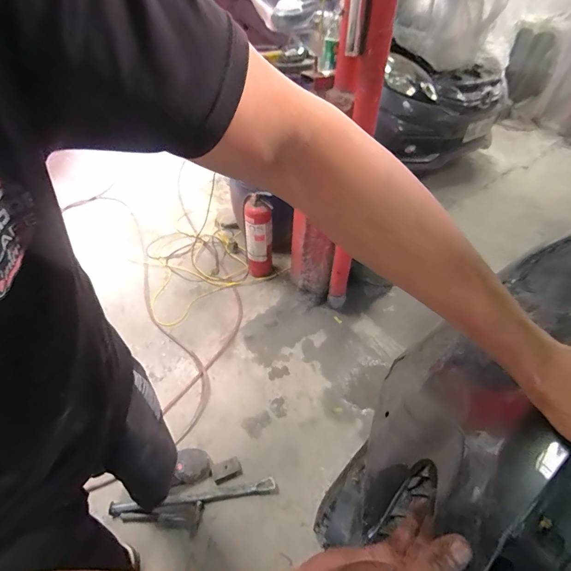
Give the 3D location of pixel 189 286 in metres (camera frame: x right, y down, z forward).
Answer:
(-0.502, 0.004, 1.758)

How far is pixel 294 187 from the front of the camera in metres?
0.25

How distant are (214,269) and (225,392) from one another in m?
0.72

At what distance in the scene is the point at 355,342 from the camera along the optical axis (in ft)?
5.24

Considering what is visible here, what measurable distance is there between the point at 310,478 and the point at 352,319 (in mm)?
770

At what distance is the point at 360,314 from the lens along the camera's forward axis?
5.600 feet

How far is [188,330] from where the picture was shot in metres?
1.54

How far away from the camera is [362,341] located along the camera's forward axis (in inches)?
63.19

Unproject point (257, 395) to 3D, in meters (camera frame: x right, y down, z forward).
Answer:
(-0.115, 0.457, 1.385)

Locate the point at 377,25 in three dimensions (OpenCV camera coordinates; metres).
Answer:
(0.255, -0.724, 0.932)

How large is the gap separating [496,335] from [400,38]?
8.152 feet

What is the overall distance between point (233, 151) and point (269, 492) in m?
1.21

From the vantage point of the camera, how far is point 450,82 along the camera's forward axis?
2280 millimetres

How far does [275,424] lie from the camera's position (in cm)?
130.4

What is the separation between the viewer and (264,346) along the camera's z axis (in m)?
1.53

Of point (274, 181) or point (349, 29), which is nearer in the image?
point (274, 181)

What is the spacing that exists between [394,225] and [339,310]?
150.1 centimetres

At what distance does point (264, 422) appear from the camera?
51.65 inches

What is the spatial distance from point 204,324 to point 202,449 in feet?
1.78

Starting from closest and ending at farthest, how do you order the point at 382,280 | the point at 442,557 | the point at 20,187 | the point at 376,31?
the point at 20,187
the point at 442,557
the point at 376,31
the point at 382,280

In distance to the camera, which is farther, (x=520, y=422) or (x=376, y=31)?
(x=376, y=31)

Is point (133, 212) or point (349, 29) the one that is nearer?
point (349, 29)

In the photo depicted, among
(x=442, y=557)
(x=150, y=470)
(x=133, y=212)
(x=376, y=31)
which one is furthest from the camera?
(x=133, y=212)
